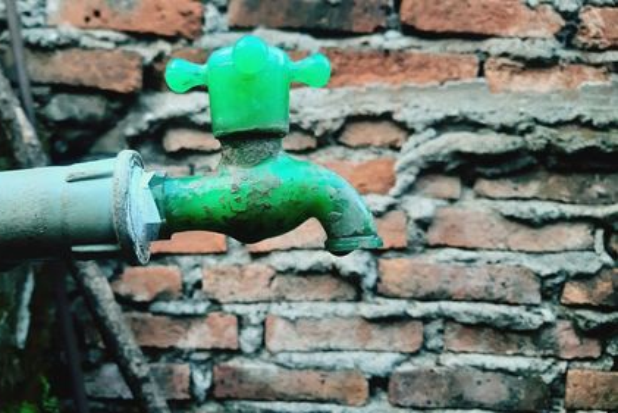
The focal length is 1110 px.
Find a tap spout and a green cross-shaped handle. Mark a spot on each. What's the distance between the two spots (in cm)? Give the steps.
Tap spout: pixel (264, 199), depth ~ 39.2 cm
Green cross-shaped handle: pixel (248, 84), depth ~ 39.3 cm
Gap in the image plane ~ 4.1 cm
Depth gap = 39.3 - 39.2 = 0.1 cm
Distance = sqrt(gap in the image plane**2 + depth gap**2) = sqrt(4.1**2 + 0.1**2) = 4.1 cm
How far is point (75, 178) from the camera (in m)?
0.377
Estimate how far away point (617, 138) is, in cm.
58.6
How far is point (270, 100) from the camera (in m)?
0.397
